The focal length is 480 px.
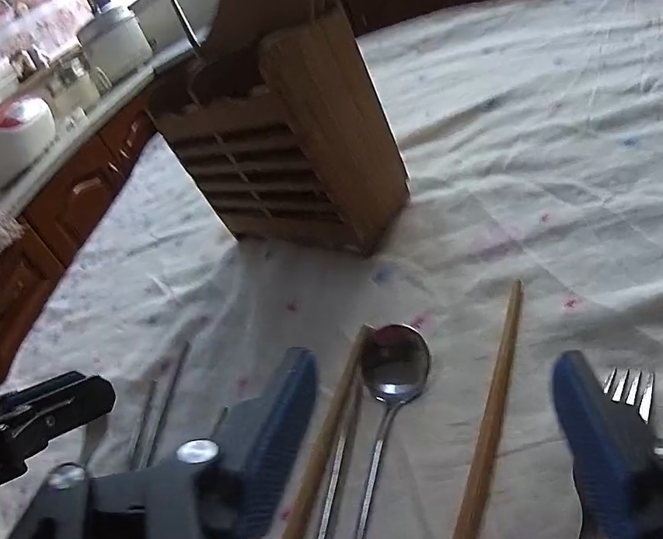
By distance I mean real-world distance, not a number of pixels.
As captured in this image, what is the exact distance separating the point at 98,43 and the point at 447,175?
72.69 inches

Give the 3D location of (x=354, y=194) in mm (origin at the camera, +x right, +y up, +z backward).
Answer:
(13, 43, -274)

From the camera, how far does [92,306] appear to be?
434mm

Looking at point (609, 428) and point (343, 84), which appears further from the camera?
point (343, 84)

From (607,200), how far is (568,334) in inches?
3.51

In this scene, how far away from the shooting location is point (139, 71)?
1.612 metres

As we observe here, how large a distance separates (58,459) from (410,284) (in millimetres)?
287

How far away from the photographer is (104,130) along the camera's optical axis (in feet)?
4.201

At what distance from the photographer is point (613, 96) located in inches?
11.16

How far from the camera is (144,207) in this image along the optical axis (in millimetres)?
551

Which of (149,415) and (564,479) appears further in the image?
(149,415)

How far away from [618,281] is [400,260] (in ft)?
0.403

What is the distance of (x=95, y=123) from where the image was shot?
124.4 centimetres

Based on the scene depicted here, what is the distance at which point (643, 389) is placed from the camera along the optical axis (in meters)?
0.150

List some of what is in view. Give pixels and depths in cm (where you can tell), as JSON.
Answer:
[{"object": "fork", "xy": [626, 391]}, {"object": "spoon", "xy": [392, 368], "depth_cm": 20.7}]

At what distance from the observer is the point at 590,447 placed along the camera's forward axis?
0.254ft

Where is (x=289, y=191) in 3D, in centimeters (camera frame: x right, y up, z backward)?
(-2.6, 4.6, -28.7)

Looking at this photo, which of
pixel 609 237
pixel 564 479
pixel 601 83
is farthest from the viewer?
pixel 601 83
